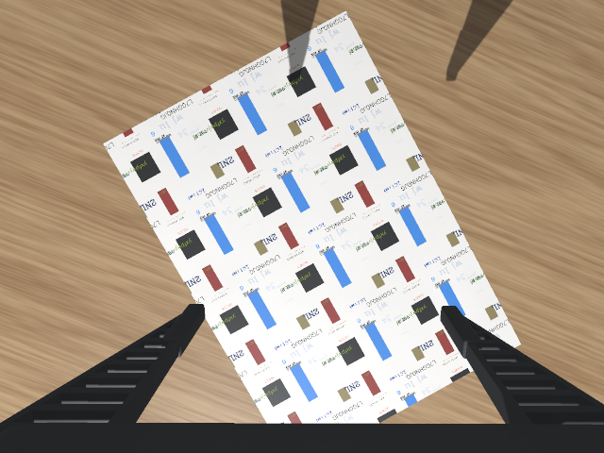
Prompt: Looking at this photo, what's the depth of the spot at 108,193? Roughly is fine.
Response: Roughly 0.29 m.

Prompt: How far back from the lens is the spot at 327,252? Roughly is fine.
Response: Somewhere near 0.29 m.

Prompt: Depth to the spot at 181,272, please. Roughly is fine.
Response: I'd estimate 0.30 m.

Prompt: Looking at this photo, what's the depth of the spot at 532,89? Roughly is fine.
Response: 0.28 m or so.

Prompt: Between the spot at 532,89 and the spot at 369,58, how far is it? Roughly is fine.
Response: Approximately 0.13 m.

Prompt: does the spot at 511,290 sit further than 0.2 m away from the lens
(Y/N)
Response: Y

